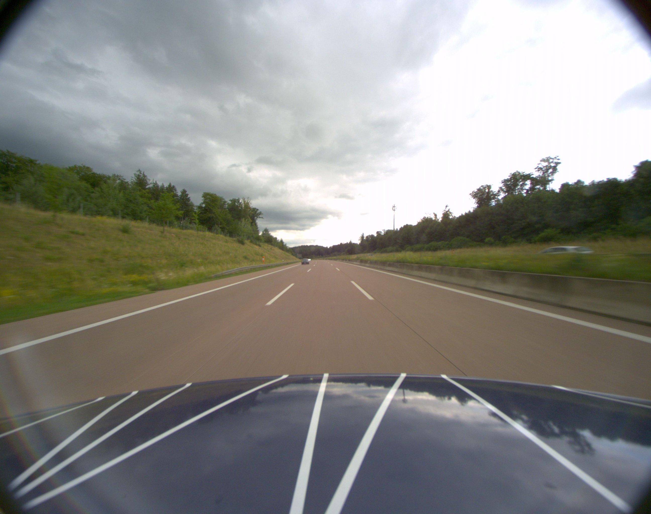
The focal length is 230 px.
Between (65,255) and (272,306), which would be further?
(65,255)

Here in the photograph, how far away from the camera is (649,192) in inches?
1112

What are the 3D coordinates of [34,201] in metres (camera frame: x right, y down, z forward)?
(-32.88, -6.54, 25.68)

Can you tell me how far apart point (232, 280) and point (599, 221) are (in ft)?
171

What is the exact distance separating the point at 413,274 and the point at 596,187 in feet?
139

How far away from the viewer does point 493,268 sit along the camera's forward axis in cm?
920

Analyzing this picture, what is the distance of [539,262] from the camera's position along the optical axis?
28.2 feet

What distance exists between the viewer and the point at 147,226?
31.9 metres

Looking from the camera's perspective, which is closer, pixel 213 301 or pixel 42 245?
pixel 213 301

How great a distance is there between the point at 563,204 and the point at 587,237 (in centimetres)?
1345

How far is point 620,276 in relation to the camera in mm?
5036

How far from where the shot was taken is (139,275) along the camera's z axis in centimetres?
1600

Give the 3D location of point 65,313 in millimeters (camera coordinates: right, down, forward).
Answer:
(-8870, 1817, 7749)

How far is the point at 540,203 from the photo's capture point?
159ft

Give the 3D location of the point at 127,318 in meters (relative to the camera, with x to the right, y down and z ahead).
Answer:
(-6.10, 1.80, 6.99)

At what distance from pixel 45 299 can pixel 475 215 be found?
77.1m

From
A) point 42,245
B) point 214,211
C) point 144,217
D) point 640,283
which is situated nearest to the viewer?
point 640,283

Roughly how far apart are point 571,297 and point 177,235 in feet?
132

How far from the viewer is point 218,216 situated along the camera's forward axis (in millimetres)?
72995

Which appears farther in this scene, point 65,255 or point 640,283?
point 65,255

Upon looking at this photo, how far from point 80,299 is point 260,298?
8.76 m

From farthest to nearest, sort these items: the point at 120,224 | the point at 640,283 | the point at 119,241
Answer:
the point at 120,224 → the point at 119,241 → the point at 640,283

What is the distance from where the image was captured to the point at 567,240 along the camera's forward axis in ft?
111
